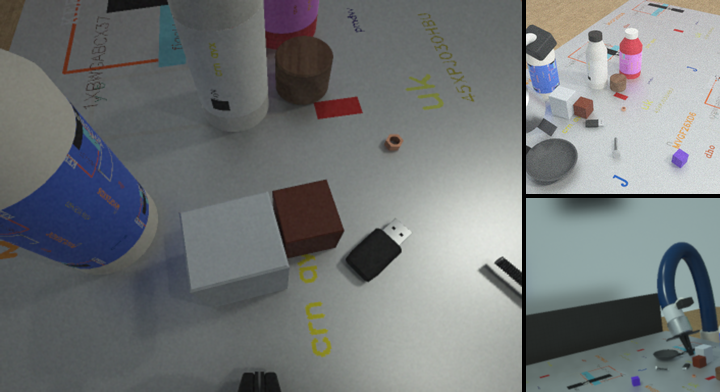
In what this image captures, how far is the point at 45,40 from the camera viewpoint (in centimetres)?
27.9

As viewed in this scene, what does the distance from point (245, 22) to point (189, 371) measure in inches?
6.90

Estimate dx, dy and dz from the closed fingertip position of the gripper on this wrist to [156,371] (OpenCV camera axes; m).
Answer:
(-0.052, 0.003, 0.013)

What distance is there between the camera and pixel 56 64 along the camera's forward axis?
26.4 cm

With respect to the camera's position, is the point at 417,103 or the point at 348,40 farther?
the point at 348,40

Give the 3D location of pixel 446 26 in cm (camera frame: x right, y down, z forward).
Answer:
(14.9, -13.6, 25.7)

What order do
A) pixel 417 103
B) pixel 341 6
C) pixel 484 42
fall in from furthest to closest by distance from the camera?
pixel 341 6
pixel 484 42
pixel 417 103

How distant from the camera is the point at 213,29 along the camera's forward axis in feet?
0.499

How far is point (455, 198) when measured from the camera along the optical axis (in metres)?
0.192

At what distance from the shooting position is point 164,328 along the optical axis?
170mm

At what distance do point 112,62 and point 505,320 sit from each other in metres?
0.319

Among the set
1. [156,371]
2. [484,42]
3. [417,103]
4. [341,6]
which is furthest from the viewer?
[341,6]

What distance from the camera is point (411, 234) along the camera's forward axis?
184 mm

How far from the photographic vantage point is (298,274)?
17.8 cm

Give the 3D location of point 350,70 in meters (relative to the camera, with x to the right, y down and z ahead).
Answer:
(0.068, -0.096, 0.243)

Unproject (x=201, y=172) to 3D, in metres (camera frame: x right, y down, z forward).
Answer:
(-0.039, -0.015, 0.211)

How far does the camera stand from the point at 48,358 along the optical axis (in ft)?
0.547

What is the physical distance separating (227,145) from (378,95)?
115mm

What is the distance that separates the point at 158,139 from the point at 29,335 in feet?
0.450

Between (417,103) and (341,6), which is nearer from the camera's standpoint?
(417,103)

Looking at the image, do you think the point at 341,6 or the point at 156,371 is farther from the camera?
the point at 341,6

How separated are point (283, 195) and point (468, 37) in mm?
213

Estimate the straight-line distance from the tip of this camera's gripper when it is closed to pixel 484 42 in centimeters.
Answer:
28.6

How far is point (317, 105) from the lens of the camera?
0.229 metres

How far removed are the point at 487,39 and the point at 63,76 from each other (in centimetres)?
33.7

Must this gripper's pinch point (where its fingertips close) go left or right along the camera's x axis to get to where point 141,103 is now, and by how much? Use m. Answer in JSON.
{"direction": "left", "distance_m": 0.090}
